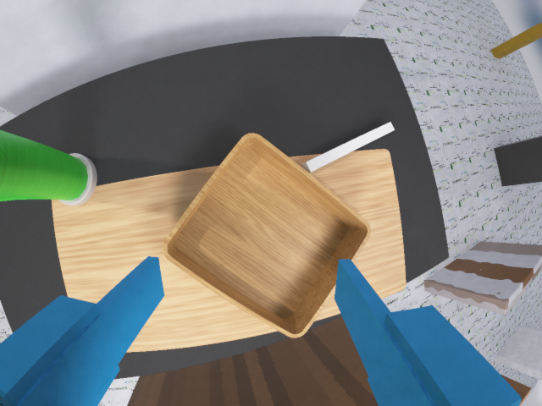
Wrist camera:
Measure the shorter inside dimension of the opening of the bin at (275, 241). Approx. 20.4 cm
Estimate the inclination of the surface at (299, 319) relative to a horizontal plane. Approx. 90 degrees
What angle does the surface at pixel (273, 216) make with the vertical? Approx. 90 degrees
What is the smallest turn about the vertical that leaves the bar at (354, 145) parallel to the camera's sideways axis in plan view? Approx. 28 degrees
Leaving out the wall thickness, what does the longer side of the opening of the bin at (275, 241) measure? Approx. 23.6 cm
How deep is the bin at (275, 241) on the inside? Approx. 6.7 cm
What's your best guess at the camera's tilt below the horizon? Approx. 78 degrees
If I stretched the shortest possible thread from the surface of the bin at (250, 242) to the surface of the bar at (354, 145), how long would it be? Approx. 2.2 cm
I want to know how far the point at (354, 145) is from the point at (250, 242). Approx. 25.4 cm
